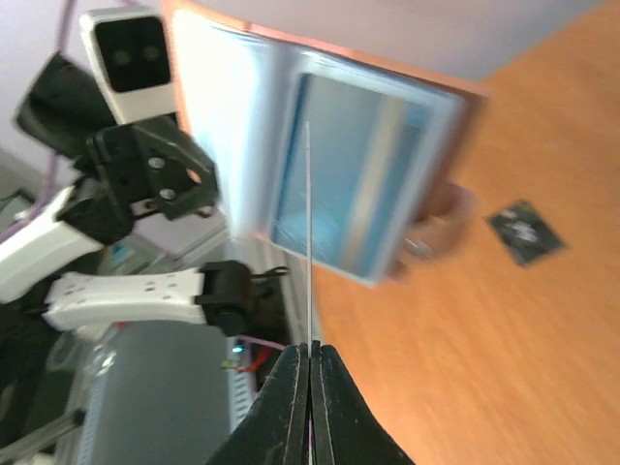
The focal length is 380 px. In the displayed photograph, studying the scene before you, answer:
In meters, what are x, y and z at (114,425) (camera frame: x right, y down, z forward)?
(-0.352, 0.359, 0.690)

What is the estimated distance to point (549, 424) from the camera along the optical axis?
0.35m

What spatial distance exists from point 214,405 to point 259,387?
92mm

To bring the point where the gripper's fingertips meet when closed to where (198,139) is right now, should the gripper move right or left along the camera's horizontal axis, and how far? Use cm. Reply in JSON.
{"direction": "left", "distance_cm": 5.9}

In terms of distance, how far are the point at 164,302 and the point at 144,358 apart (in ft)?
1.10

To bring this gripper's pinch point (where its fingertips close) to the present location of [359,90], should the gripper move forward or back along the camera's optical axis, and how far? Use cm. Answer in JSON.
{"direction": "forward", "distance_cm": 5.3}

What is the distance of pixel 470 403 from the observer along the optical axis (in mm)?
391

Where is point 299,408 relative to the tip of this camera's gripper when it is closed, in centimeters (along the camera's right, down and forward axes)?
(-0.2, -0.3, -3.0)

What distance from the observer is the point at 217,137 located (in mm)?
183

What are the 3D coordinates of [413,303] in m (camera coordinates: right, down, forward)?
(0.136, 0.095, 0.489)

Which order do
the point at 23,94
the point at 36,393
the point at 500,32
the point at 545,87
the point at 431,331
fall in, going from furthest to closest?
the point at 36,393, the point at 500,32, the point at 23,94, the point at 545,87, the point at 431,331

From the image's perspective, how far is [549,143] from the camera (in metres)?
0.50

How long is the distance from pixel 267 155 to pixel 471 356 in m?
0.36

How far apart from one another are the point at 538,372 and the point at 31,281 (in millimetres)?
549

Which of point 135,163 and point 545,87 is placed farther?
point 545,87

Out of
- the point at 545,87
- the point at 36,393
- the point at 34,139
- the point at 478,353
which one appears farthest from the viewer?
the point at 36,393

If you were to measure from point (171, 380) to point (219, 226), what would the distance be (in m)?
0.33

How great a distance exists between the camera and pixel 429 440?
0.39 m

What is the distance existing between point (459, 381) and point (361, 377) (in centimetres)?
11.9

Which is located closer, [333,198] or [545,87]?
[333,198]

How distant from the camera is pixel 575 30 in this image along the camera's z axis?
578mm

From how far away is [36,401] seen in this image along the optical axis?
8.023 feet

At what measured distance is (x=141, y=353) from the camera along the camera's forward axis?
2.494 ft

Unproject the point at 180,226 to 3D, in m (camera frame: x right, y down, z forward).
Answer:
(-0.274, -0.008, 0.825)

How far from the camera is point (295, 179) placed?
7.04 inches

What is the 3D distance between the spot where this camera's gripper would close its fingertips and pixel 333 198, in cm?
9.4

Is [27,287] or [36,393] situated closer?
[27,287]
